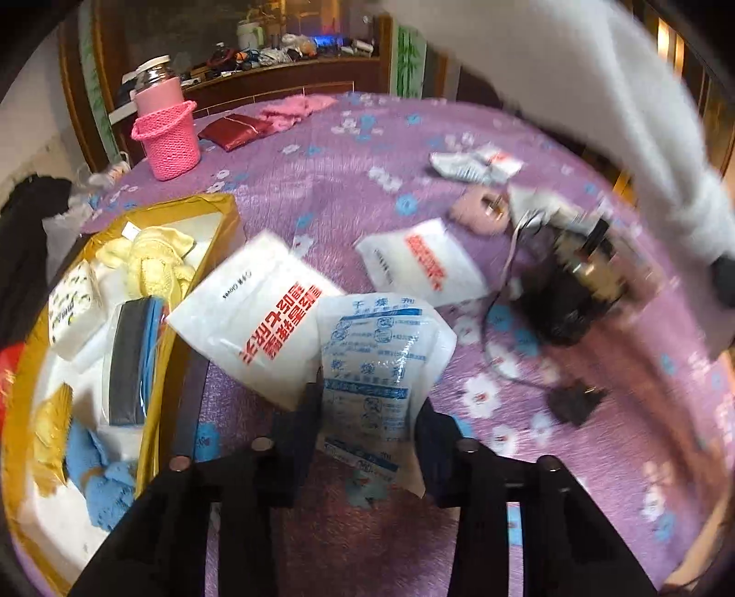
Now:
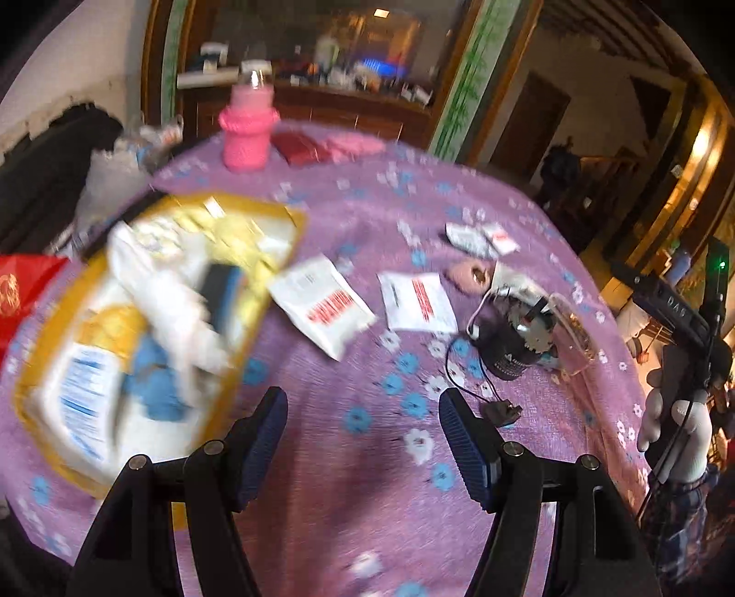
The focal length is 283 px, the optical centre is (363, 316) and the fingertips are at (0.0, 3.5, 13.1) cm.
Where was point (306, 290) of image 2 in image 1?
[236, 303]
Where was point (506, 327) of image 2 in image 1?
[559, 273]
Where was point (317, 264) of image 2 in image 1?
[256, 256]
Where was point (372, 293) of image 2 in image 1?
[350, 272]
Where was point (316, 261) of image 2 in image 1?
[254, 253]
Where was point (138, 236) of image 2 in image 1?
[57, 303]
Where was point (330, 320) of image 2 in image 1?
[279, 342]
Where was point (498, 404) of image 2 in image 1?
[570, 390]
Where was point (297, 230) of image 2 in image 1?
[223, 219]
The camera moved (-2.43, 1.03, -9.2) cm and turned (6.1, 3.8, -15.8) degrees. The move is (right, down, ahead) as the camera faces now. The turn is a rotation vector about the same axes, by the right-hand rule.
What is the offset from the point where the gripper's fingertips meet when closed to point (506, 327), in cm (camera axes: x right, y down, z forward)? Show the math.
Match in image 1: (559, 273)
Lens distortion: too large to triangulate
Estimated depth ≈ 23.0 cm
Right of the camera ≈ 12.8 cm
Down from the camera ≈ 1.0 cm
From the fingertips = (right, down, depth) - fingertips = (12.8, 1.0, 23.0) - (0.0, 3.5, 13.1) = (12.8, -2.5, 9.9) cm
Between the fingers? no
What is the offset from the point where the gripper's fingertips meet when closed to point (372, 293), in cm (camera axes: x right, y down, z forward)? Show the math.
Match in image 1: (350, 272)
Lens distortion: small
With the camera's turn undone = (350, 272) rotated by (-6.1, -3.8, 15.8) degrees = (340, 298)
Disparity in x = 340 - 372 = -32 px
Pixels from centre = 340 - 363 = -23 px
Depth = (focal length · move right - pixels from centre · move ahead) / disparity = (283 · (-2.43) - (-23) · (-9.2)) / (-32) = (-687.69 - 211.6) / (-32) = -899.29 / (-32) = 28.1 cm
Right of the camera = (x - centre x) · depth / focal length = (372 - 363) · 28.1 / 283 = 0.9 cm
Down from the camera = (y - centre y) · depth / focal length = (293 - 316) · 28.1 / 283 = -2.3 cm
From the fingertips = (right, down, depth) - fingertips = (0.9, -2.3, 28.1) - (0.0, 3.5, 13.1) = (0.9, -5.8, 15.0) cm
Between the fingers? no
